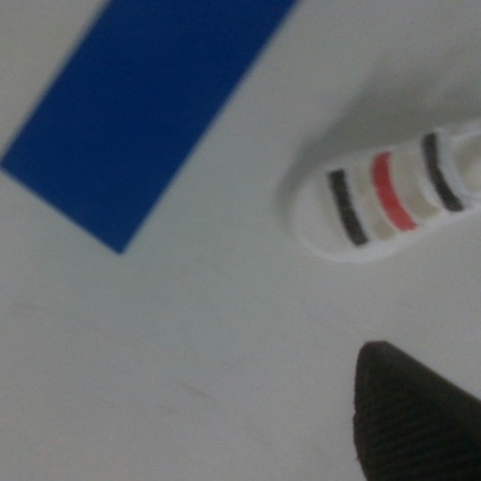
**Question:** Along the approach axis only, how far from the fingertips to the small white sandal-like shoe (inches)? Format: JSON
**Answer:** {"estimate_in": 7.5}

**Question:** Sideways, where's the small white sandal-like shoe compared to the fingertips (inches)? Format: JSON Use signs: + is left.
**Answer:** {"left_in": -4.3}

